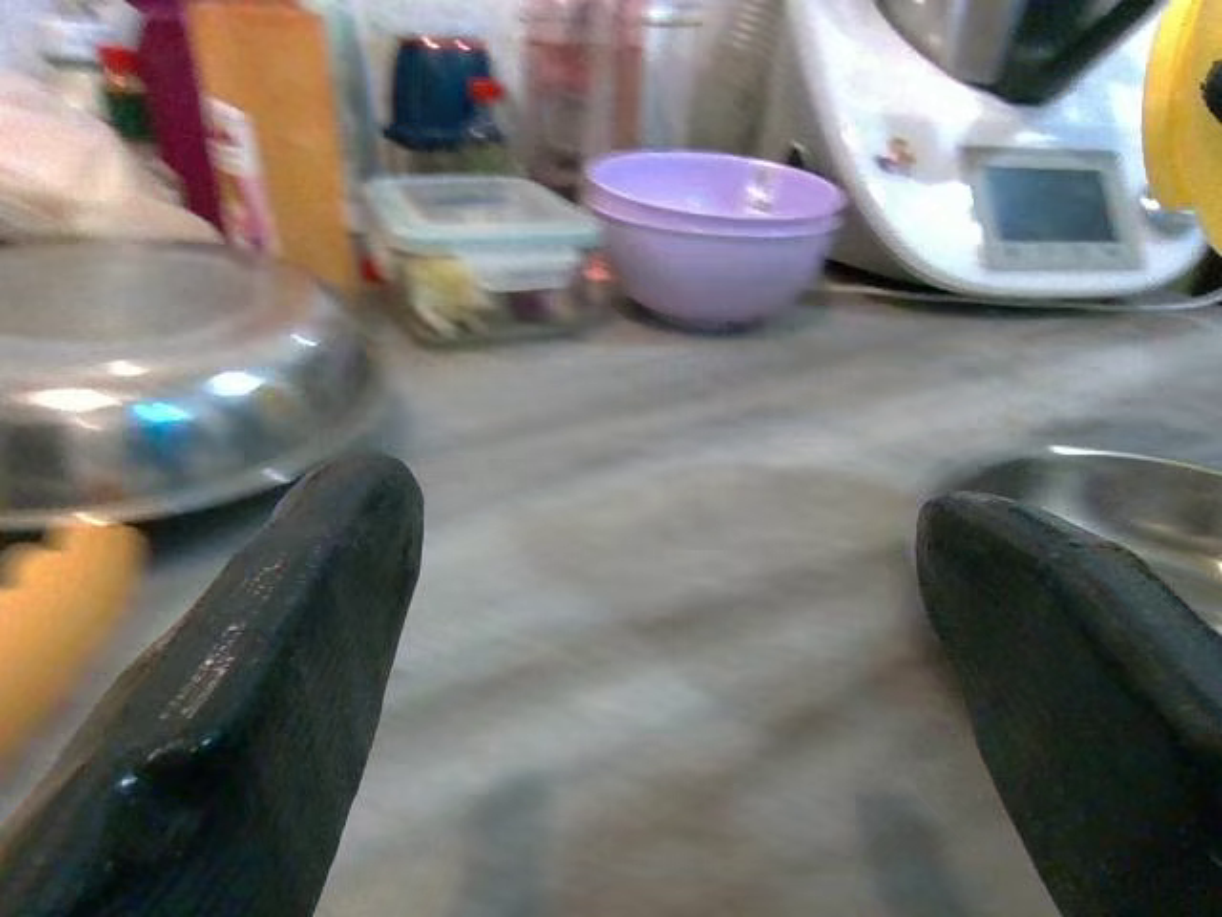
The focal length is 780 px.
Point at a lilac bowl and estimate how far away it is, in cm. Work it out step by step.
Position in the image: (711, 228)
Endpoints: (603, 233), (828, 248)
Size in pixels = √((828 - 603)² + (248 - 233)²) = 225 px
Physical size ≈ 12.0 cm
Distance = focal length · physical size / size in pixels = 780 · 12.0 / 225 = 41.6 cm
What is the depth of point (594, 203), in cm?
41.0
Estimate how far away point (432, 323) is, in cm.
38.2
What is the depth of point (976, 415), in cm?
35.8
